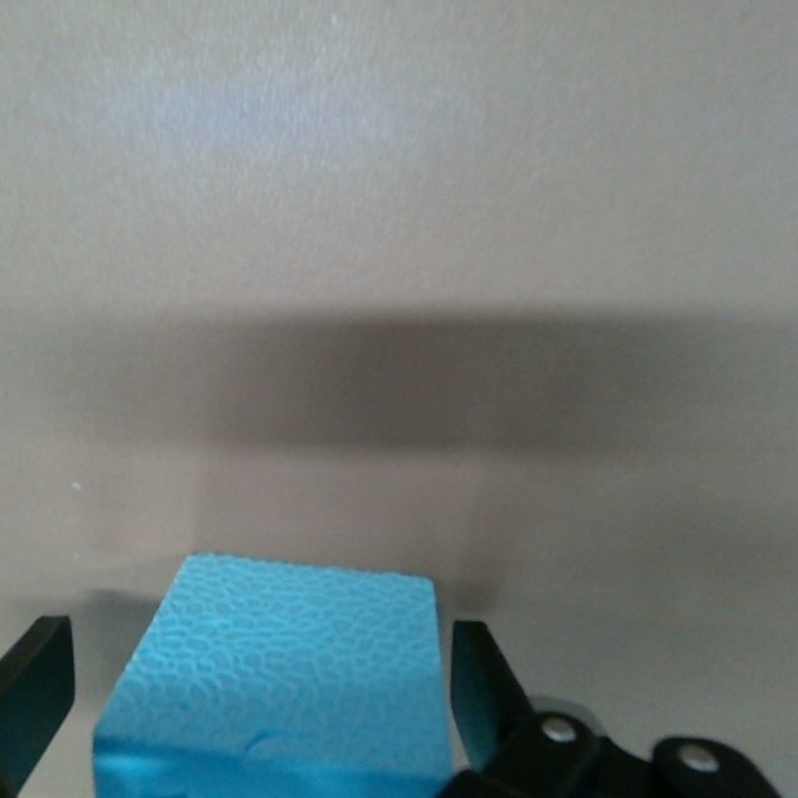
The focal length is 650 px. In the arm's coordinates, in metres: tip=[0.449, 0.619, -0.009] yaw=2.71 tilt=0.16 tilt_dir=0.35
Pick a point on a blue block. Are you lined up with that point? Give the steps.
Blue block: pixel (282, 675)
Going straight down, the gripper lands at: (268, 633)
Error right in the image ≈ 0.010 m
Error up in the image ≈ 0.017 m, after correcting for the viewing angle (in raw pixels, the point is below the landing spot)
Image right, in the arm's axes = (cos(yaw), sin(yaw)) = (cos(2.71), sin(2.71)) = (-0.908, 0.418)
Image up, in the arm's axes = (-sin(yaw), cos(yaw)) = (-0.418, -0.908)
Move = error right × image right + error up × image up = 0.010 × (-0.908, 0.418) + 0.017 × (-0.418, -0.908) = (-0.016, -0.011) m
Goal = tip + move = (0.449, 0.619) + (-0.016, -0.011) = (0.433, 0.608) m
Distance to move = √((-0.016)² + (-0.011)²) = 0.019 m
Lined up (within 0.02 m)? 0.019 < 0.02, so yes
